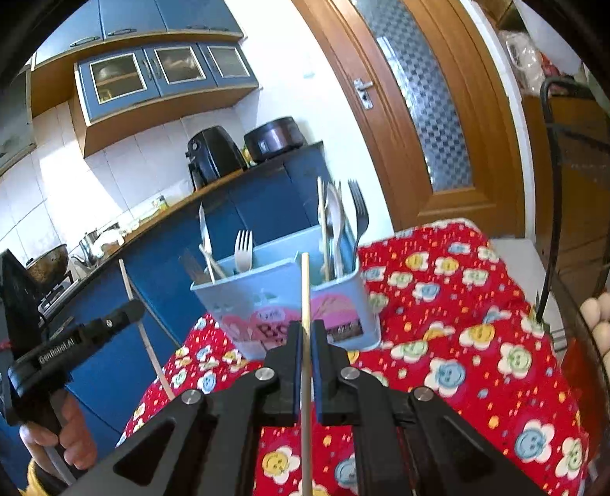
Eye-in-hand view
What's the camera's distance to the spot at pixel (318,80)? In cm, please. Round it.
From the lens, the spot at pixel (318,80) is about 115 centimeters away.
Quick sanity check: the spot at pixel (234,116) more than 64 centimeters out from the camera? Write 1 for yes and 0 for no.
1
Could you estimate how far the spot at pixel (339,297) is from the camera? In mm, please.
The spot at pixel (339,297) lies at roughly 225 millimeters from the camera.
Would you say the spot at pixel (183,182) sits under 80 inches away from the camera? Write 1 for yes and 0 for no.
1
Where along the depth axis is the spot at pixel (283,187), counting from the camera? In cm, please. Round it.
The spot at pixel (283,187) is at a depth of 109 centimeters.
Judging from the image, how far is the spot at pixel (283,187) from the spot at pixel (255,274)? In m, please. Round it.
A string stretched from the spot at pixel (283,187) to the spot at pixel (255,274) would measure 0.92 meters.
